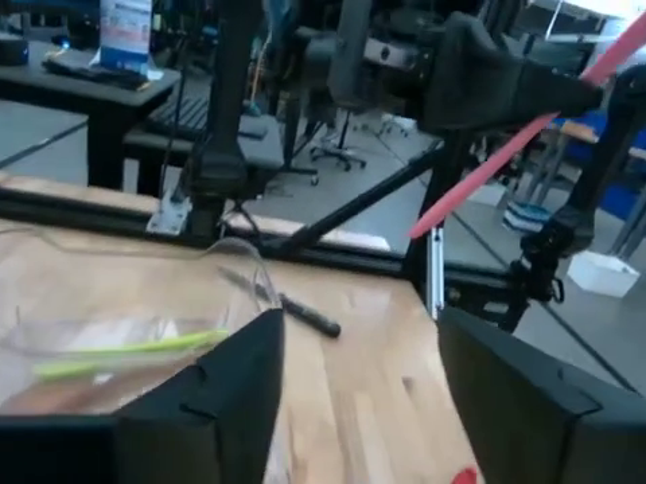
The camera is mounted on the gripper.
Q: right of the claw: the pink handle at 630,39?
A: Yes.
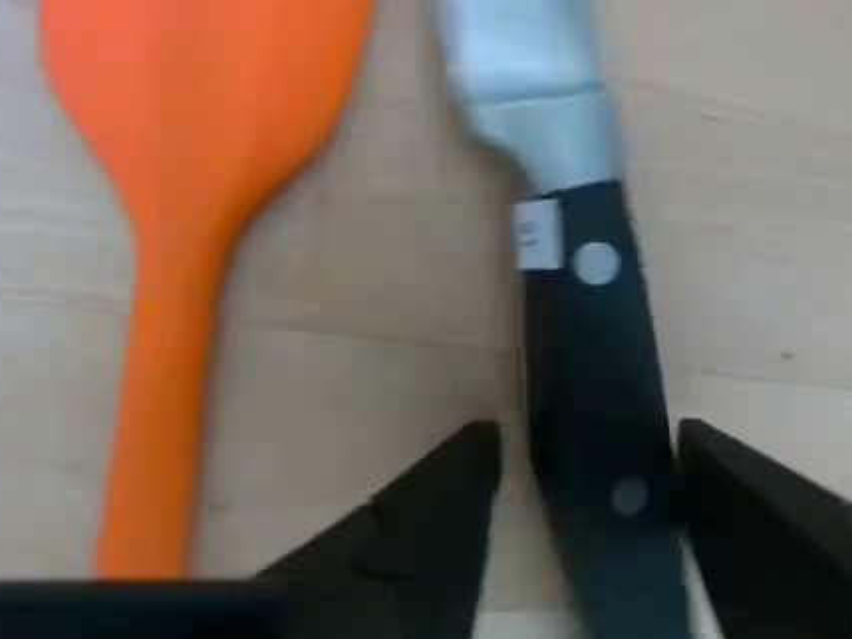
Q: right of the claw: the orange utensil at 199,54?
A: No.
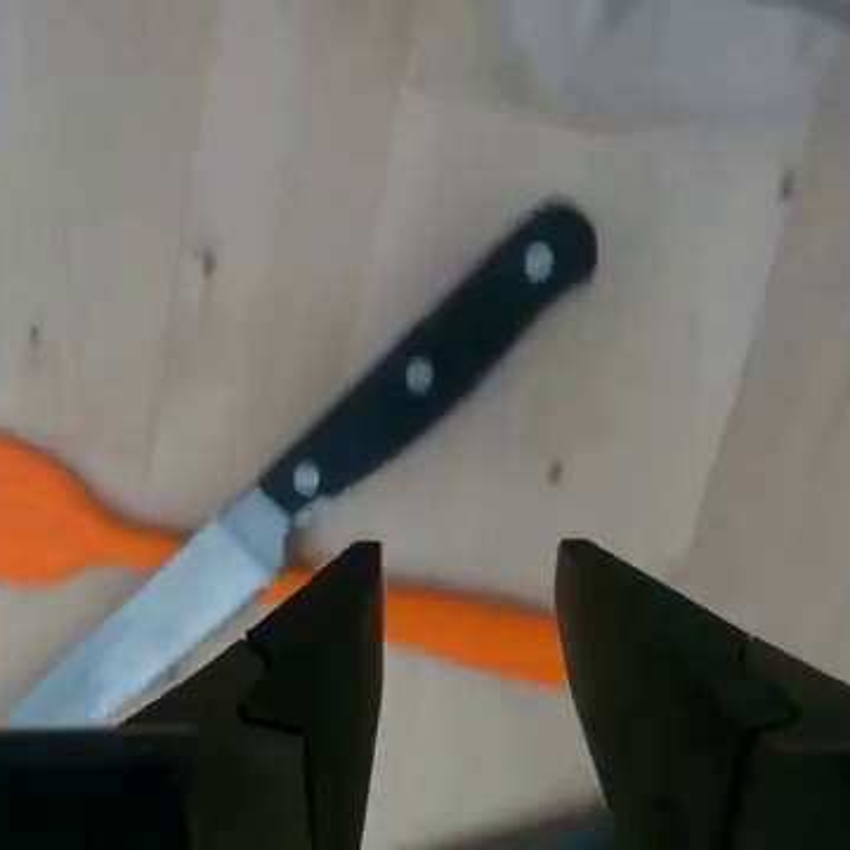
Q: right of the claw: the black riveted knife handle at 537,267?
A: Yes.
